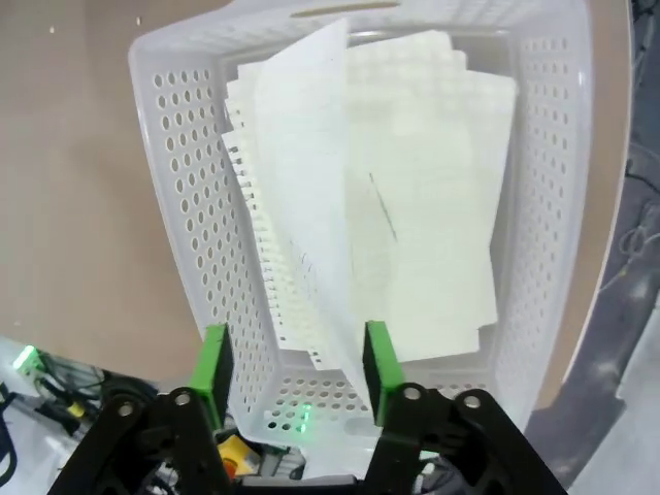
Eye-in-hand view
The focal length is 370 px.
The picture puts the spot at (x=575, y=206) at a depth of fourteen centimetres.
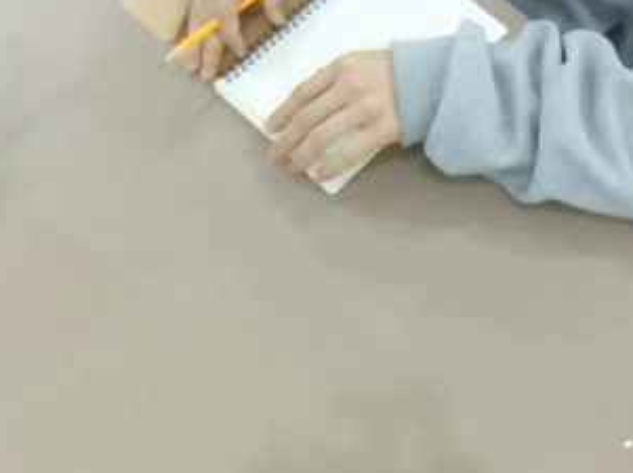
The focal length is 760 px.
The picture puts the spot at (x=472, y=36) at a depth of fifty-two centimetres.
